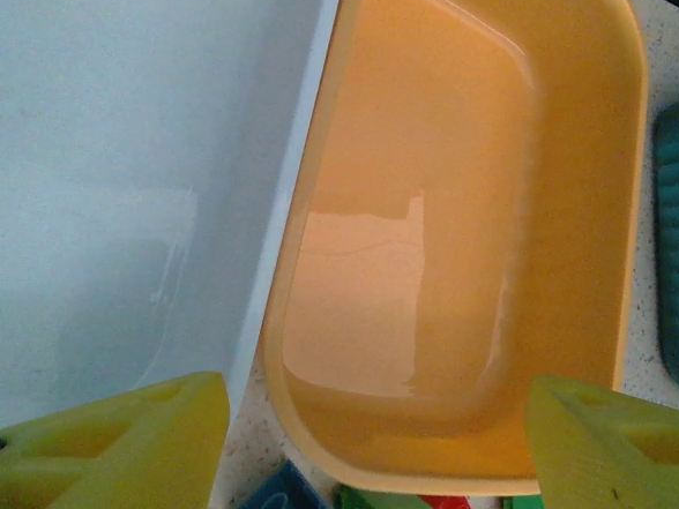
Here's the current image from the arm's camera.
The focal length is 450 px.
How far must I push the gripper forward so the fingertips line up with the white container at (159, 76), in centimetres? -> approximately 11.5 centimetres
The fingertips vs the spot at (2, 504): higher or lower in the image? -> higher
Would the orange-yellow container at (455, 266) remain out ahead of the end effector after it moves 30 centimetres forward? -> no
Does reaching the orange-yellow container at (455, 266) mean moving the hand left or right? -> right
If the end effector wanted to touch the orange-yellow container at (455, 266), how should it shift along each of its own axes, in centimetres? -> 4.2 centimetres right; 5.2 centimetres down; 13.8 centimetres forward
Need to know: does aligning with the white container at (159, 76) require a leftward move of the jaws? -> yes
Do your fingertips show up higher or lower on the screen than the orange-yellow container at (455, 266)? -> lower
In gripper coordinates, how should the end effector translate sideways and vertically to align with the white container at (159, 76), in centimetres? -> 8.6 centimetres left; 4.7 centimetres up
